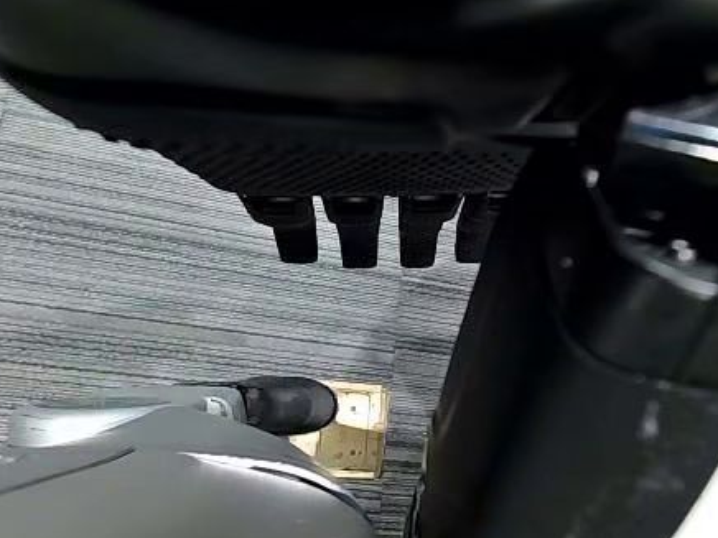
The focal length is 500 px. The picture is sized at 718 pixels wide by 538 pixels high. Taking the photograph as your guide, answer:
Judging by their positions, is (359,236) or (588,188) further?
(359,236)

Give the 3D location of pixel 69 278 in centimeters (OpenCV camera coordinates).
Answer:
(-32.5, 1.4, 59.2)

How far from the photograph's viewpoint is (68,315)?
582mm

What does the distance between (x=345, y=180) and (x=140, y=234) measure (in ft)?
1.932

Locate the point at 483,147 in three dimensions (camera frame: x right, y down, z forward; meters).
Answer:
(0.017, -0.016, 0.068)

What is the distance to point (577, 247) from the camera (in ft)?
0.158

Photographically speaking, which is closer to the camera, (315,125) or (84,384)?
(315,125)

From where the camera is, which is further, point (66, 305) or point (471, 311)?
point (66, 305)

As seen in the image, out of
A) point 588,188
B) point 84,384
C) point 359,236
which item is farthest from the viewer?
point 84,384

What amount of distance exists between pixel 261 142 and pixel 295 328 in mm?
559

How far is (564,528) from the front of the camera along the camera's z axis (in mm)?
56

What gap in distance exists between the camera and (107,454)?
0.311 ft

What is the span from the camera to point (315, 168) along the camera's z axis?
81 mm

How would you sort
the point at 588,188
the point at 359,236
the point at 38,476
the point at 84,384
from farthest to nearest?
the point at 84,384 > the point at 359,236 > the point at 38,476 > the point at 588,188

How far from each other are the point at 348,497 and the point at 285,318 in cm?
52.3

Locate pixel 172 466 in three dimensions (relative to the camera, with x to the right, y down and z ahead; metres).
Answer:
(-0.034, 0.036, 0.090)

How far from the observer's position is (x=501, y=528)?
2.37 inches

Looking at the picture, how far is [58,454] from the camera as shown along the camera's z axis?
0.098 metres

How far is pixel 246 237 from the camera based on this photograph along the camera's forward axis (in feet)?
2.087

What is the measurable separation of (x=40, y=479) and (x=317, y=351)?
53.3cm

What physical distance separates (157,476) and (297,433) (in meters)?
0.507

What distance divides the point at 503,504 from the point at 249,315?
22.58 inches

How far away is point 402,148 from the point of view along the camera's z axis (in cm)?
6.6
